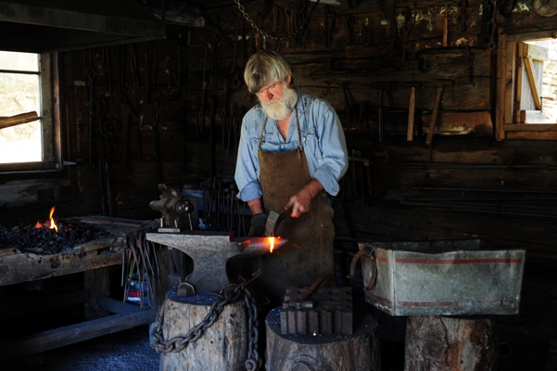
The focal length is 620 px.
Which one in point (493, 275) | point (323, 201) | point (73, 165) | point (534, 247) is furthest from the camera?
point (73, 165)

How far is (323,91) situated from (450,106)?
1204mm

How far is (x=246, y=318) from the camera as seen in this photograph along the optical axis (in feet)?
10.5

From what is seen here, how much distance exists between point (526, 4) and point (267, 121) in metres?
2.09

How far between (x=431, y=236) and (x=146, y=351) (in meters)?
2.36

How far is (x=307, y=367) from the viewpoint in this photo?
277 centimetres

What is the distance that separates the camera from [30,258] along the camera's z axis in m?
3.69

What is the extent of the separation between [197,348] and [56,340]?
139cm

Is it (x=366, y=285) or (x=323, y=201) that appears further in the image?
(x=323, y=201)

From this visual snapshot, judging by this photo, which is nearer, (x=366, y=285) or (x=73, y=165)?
(x=366, y=285)

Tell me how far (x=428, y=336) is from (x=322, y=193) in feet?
3.45

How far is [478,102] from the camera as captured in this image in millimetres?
4602

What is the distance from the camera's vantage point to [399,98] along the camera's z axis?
16.4 feet

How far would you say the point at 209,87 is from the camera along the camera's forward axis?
647 centimetres

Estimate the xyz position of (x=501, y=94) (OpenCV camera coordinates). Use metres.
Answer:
(1.62, -0.66, 4.48)

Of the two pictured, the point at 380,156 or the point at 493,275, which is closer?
the point at 493,275

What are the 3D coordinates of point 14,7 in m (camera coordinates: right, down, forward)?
(-1.32, -0.88, 3.09)

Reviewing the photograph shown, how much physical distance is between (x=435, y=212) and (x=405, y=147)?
0.58 m

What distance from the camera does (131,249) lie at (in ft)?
13.5

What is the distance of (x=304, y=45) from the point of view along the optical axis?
18.4 ft

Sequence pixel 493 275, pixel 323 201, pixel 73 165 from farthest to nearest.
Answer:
pixel 73 165 > pixel 323 201 > pixel 493 275

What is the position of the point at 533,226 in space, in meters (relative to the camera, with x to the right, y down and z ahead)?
(1.82, 0.29, 4.42)

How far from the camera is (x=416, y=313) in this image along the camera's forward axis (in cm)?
281
